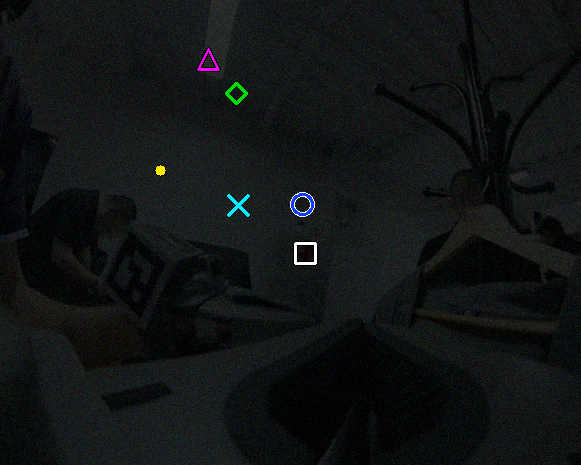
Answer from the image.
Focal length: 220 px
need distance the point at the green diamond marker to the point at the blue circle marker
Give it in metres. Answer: 1.45
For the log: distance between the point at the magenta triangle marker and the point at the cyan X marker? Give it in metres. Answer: 1.33
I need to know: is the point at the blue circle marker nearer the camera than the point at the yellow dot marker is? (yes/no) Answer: no
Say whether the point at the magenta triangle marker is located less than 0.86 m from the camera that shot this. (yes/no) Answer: no
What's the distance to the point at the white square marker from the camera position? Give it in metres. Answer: 1.88
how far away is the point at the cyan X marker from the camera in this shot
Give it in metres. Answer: 2.30
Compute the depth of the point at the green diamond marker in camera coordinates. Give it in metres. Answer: 2.23
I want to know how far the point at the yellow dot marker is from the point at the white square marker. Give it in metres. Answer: 1.60
